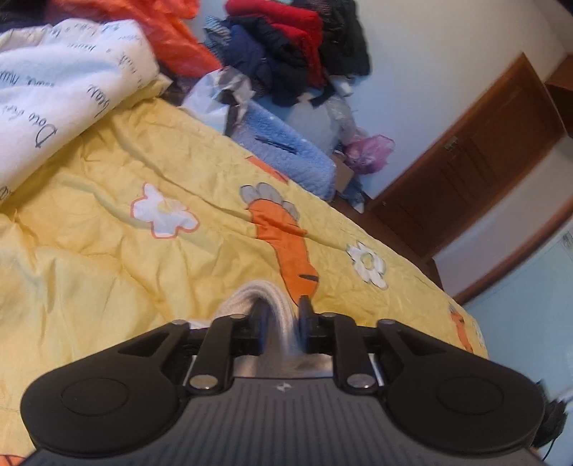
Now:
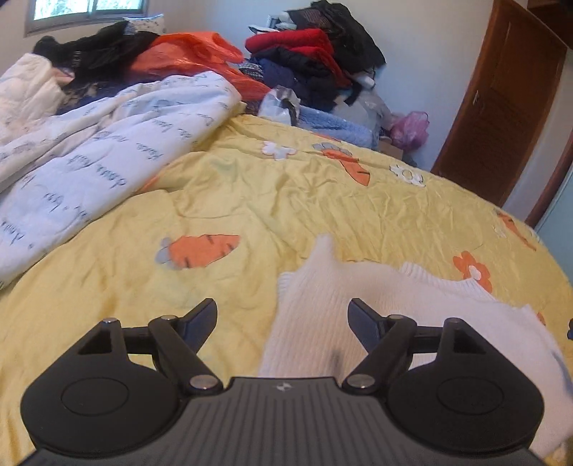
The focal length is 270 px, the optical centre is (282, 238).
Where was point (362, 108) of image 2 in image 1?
[327, 114]
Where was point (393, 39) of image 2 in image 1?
[390, 53]
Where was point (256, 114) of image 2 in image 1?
[180, 100]
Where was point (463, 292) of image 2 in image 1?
out of view
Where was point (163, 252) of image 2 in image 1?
out of view
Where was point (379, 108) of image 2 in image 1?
[345, 122]
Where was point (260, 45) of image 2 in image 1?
[241, 9]
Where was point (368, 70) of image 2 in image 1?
[349, 76]
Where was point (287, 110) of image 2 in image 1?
[225, 107]
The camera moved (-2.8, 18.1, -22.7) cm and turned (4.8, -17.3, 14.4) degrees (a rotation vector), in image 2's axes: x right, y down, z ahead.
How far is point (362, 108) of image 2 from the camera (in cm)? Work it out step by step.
Same point in image 1: (327, 114)
Lens distortion: too large to triangulate
Depth by eye ≈ 161.9 cm
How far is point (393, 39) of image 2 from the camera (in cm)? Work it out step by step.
Same point in image 1: (390, 53)
Lens distortion: too large to triangulate
Depth by eye ≈ 160.6 cm
